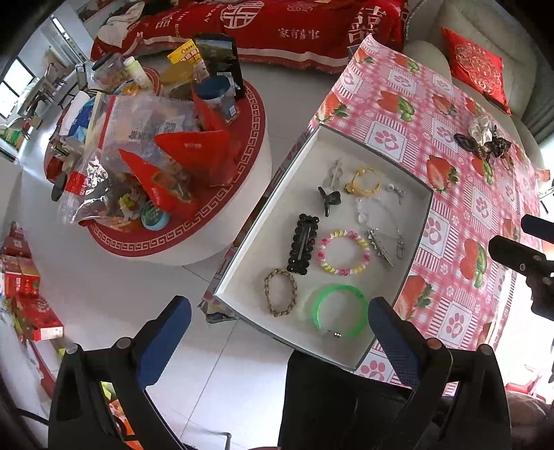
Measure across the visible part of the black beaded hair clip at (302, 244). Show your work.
Real span ~ 7.7 cm
Endpoints: (295, 272), (310, 216)
Span in pixels = sqrt((310 - 295)**2 + (272 - 216)**2) = 58 px
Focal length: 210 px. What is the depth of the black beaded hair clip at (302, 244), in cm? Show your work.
Depth = focal length * real span / span in pixels = 210 * 7.7 / 58 = 27.9 cm
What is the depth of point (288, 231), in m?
0.287
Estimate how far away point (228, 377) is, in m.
0.739
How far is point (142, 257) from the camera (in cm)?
51.0
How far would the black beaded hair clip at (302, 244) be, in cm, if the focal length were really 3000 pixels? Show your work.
Depth = focal length * real span / span in pixels = 3000 * 7.7 / 58 = 398.3 cm
